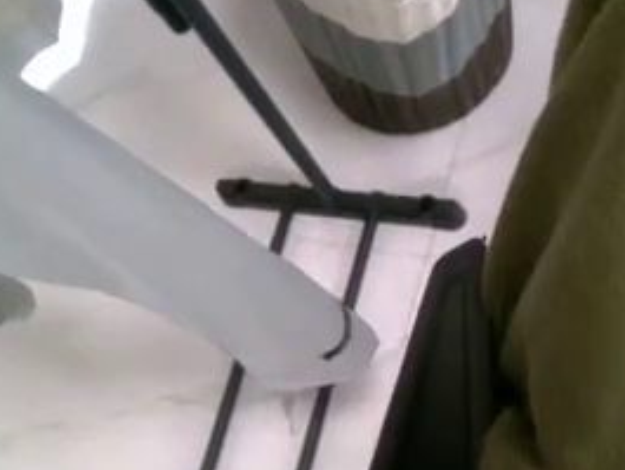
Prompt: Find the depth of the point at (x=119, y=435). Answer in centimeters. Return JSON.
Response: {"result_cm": 119.8}

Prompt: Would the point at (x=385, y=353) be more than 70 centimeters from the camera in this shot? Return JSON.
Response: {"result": true}

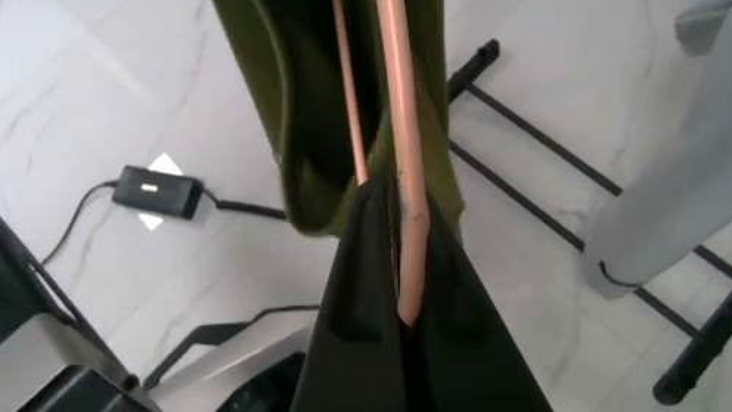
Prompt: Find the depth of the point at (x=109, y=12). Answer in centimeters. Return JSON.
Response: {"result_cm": 139.6}

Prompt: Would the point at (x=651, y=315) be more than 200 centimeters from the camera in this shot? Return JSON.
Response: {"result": false}

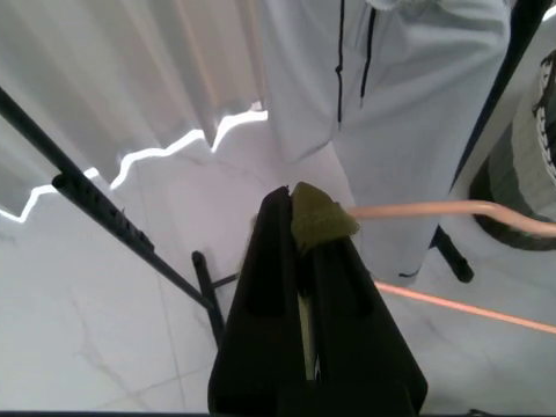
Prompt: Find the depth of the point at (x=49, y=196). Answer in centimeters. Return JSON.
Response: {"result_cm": 143.6}

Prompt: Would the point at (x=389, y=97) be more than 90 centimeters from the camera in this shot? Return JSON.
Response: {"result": false}

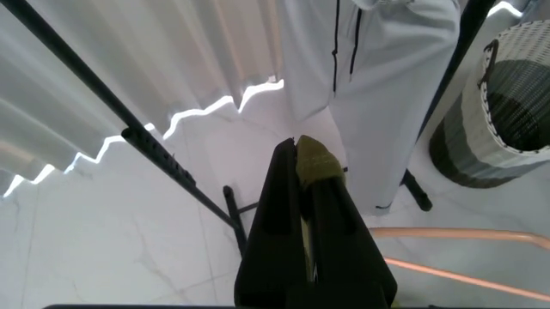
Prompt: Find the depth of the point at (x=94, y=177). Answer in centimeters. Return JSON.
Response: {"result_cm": 140.2}

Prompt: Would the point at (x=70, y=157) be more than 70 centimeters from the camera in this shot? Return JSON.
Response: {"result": true}

